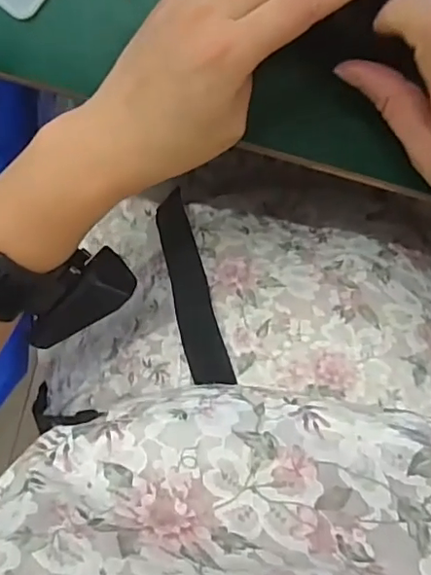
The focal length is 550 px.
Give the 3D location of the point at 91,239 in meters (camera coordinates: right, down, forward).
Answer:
(-0.100, -0.039, 0.434)

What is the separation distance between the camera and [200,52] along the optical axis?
22.2cm

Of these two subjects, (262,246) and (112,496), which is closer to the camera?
(112,496)

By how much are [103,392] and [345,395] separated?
0.145 m

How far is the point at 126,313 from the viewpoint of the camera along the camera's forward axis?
0.372 metres

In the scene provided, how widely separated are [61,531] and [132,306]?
20.1cm

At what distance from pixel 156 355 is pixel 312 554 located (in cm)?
14.9

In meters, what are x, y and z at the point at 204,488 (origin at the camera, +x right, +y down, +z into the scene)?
(-0.005, 0.074, 0.219)

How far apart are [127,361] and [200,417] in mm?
121

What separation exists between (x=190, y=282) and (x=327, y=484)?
15.6cm

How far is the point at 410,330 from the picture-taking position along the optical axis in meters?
0.332

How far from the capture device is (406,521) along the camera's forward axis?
22.1 centimetres

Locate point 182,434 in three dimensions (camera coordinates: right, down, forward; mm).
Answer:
(-14, 56, 223)

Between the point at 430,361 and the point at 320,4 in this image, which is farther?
the point at 430,361

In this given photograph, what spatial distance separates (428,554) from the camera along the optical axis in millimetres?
219

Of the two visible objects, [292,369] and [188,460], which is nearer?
[188,460]

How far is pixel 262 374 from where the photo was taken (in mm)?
311

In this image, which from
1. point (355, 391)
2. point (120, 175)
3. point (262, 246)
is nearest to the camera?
point (120, 175)

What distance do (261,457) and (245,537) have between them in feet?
0.091

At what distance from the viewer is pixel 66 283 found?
295mm

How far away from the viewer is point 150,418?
228 mm

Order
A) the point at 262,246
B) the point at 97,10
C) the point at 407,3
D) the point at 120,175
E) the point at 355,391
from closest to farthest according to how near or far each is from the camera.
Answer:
the point at 407,3 < the point at 120,175 < the point at 97,10 < the point at 355,391 < the point at 262,246

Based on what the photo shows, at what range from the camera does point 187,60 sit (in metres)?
0.224
